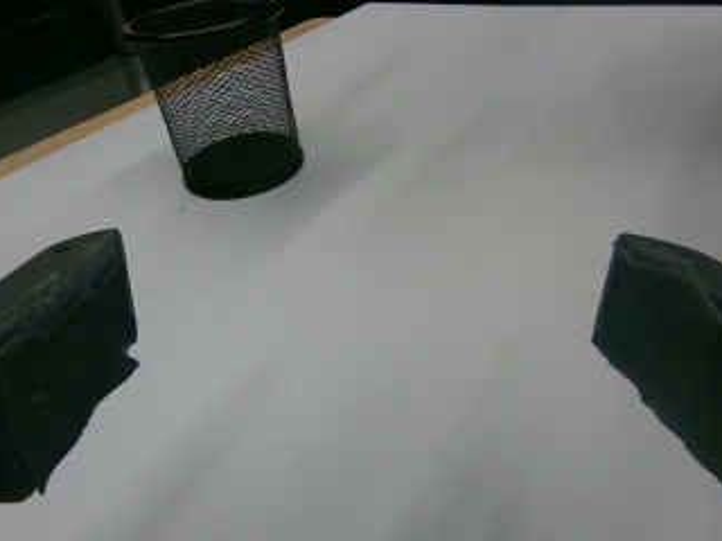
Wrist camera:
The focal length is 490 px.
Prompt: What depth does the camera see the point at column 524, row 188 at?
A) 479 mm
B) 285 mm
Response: B) 285 mm

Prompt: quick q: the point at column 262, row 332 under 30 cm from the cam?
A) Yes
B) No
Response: A) Yes

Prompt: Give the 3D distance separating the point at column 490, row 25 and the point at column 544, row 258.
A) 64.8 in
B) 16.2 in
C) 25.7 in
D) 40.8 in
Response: B) 16.2 in

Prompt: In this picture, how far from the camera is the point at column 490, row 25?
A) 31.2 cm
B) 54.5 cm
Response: B) 54.5 cm

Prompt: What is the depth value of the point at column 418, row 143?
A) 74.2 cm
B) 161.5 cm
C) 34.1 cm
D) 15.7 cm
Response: C) 34.1 cm

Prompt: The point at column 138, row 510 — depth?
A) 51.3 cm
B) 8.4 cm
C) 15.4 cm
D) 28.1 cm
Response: C) 15.4 cm

